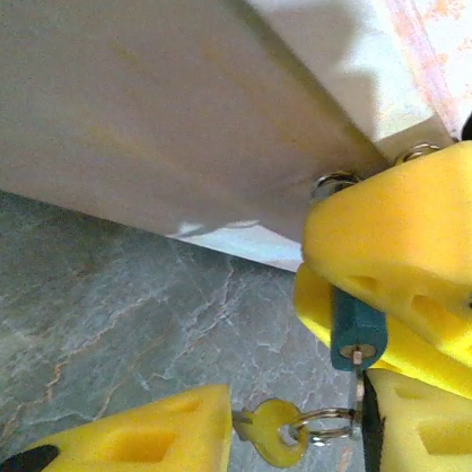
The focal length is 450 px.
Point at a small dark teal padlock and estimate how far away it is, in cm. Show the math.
Position in the image: (358, 324)
Edges: (331, 329), (385, 329)
Size in the image = 385 − 331 = 54 px
Physical size ≈ 1.1 cm
Distance = focal length × physical size / size in the image = 450 × 1.1 / 54 = 9.2 cm
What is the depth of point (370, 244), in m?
0.083
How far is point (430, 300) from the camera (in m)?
0.083
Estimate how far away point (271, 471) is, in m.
0.149
